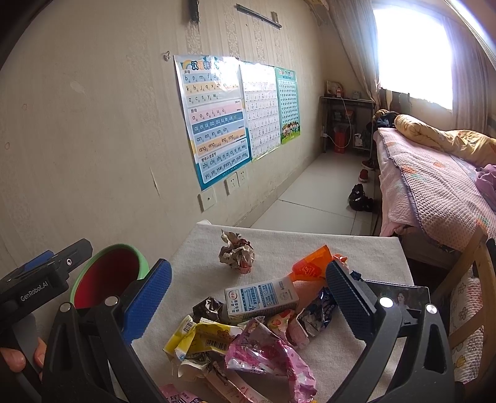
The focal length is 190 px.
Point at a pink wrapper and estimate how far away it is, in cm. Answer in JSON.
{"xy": [266, 356], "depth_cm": 19.2}
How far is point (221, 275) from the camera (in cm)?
36.7
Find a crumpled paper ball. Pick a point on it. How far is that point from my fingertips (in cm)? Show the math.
Where the fingertips would meet: pixel (250, 261), depth ≈ 12.9 cm
Crumpled paper ball: pixel (236, 255), depth ≈ 33.6 cm
Ahead = object depth - fingertip depth = 33.6 - 12.9 = 20.7 cm
Right of the fingertips ≈ -2.2 cm
Down from the fingertips ≈ 4.7 cm
Distance = √(ahead² + right² + down²) = √(20.7² + (-2.2)² + 4.7²) = 21.3 cm
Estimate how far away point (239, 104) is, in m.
0.875
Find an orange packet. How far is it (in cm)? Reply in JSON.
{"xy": [311, 266], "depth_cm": 29.0}
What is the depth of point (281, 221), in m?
1.234
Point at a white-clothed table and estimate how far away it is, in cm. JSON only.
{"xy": [198, 273], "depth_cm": 37.6}
